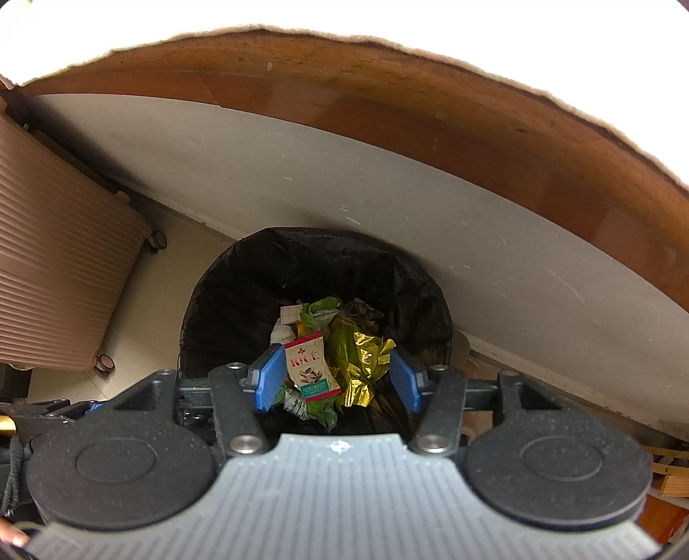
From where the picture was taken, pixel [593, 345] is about 27.9 cm away.
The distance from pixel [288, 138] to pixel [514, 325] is 34.4 cm.
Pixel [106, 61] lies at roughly 10.0 cm from the camera.
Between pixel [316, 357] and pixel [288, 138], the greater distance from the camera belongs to pixel [316, 357].
